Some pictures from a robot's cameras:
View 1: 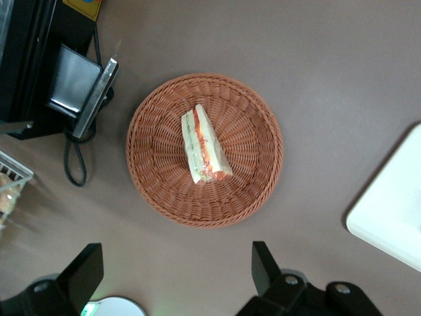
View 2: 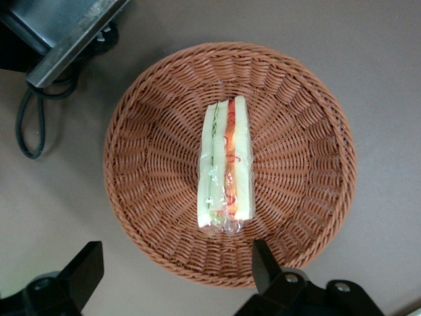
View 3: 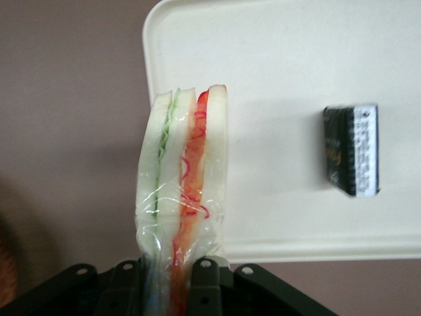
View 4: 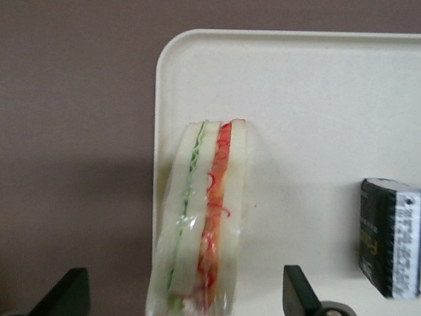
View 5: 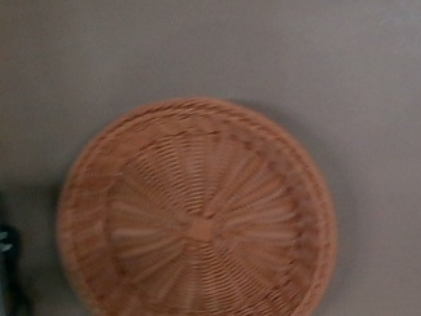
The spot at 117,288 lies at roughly 22.9 inches from the camera.
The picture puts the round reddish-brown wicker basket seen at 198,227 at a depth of 22.5 inches.
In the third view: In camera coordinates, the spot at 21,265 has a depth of 12.5 inches.
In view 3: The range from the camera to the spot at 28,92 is 10.9 inches.
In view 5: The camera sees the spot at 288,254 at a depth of 22.1 inches.
